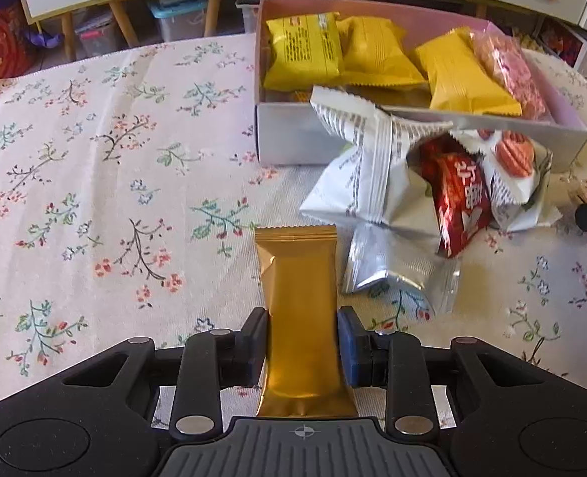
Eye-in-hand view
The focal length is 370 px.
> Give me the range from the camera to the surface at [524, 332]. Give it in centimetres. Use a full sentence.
The surface at [524, 332] lies at roughly 17.0 centimetres from the camera.
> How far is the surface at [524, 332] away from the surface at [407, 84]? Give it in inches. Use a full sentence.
In the real scene, the surface at [524, 332] and the surface at [407, 84] are separated by 7.6 inches, point to point.
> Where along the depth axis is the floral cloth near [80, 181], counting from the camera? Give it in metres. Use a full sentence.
The floral cloth near [80, 181] is at a depth of 0.231 metres.
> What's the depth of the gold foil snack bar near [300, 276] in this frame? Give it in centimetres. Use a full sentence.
The gold foil snack bar near [300, 276] sits 15.2 centimetres from the camera.
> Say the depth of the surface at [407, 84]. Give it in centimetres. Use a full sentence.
The estimated depth of the surface at [407, 84] from the camera is 25.8 centimetres.
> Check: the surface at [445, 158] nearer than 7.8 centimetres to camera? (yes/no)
no
